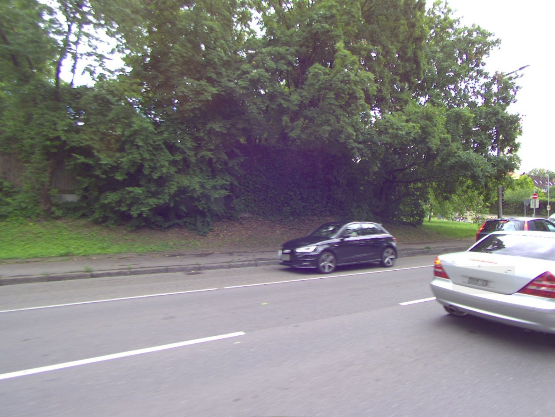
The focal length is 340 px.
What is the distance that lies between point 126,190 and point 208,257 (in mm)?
4349

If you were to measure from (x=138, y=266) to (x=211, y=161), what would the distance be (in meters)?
5.80

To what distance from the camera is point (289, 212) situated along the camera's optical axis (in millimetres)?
17630

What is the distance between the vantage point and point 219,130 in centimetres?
1337

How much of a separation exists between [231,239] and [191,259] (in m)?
3.48

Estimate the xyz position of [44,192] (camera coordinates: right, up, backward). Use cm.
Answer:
(-833, 55, -1229)

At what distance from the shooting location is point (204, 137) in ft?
42.3

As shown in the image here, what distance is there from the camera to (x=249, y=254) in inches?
461

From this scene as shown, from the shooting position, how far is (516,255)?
4.05m

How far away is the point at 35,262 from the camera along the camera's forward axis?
9548 millimetres

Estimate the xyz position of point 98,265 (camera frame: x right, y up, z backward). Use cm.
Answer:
(-477, -146, -914)

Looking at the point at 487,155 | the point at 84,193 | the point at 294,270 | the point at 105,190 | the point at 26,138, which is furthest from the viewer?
the point at 487,155

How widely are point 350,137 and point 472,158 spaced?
7.60 meters

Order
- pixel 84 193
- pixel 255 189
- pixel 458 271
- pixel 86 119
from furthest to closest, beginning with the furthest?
pixel 255 189 → pixel 84 193 → pixel 86 119 → pixel 458 271

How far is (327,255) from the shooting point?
9493 millimetres

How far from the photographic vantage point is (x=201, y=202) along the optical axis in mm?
13860

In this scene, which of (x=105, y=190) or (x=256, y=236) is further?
(x=256, y=236)

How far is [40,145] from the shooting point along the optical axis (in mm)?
11370

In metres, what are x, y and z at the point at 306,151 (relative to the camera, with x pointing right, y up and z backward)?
(1.51, 2.84, -17.72)

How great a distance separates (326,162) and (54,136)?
12.6 metres

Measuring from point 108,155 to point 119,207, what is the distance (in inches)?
72.4

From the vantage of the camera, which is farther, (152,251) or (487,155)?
(487,155)

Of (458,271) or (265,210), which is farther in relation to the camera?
(265,210)
